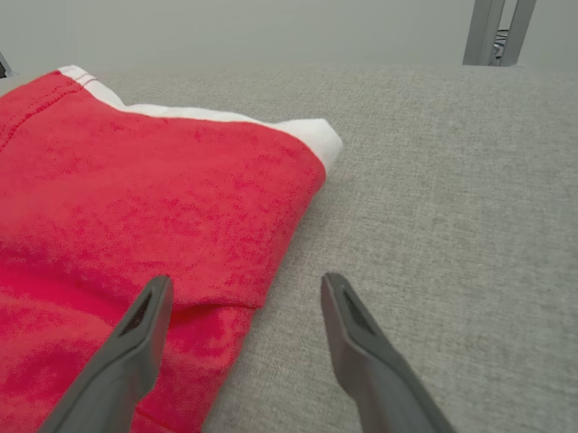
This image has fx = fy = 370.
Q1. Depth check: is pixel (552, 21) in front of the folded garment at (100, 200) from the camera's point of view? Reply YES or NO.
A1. NO.

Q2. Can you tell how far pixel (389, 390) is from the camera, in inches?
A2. Approx. 2.8 in.

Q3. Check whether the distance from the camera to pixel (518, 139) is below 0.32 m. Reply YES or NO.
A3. YES.

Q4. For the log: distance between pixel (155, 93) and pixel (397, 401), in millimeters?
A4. Approx. 299 mm.

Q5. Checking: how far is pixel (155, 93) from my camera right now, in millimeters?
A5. Approx. 301 mm.

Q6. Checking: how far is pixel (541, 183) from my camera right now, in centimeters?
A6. Approx. 16.8 cm.

